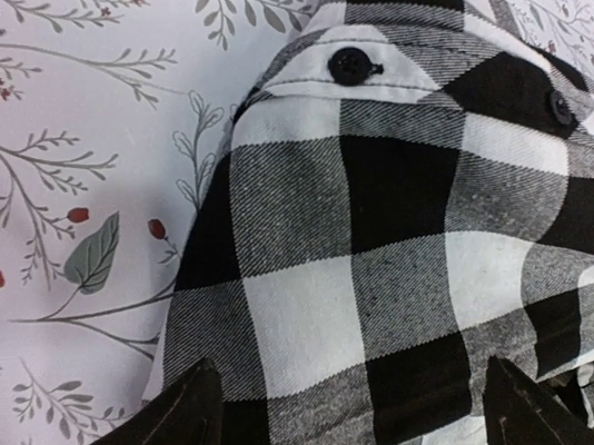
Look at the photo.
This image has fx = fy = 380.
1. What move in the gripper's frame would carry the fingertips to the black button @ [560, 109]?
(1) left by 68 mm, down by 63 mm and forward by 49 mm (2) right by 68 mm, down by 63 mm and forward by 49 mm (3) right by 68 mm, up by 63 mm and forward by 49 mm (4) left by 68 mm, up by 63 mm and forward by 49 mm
3
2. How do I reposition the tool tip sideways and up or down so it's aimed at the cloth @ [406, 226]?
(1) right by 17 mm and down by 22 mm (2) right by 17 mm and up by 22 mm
2
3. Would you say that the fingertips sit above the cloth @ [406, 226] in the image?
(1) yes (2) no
2
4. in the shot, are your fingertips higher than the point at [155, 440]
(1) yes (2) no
1
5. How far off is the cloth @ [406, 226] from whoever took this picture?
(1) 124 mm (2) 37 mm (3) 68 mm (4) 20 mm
1
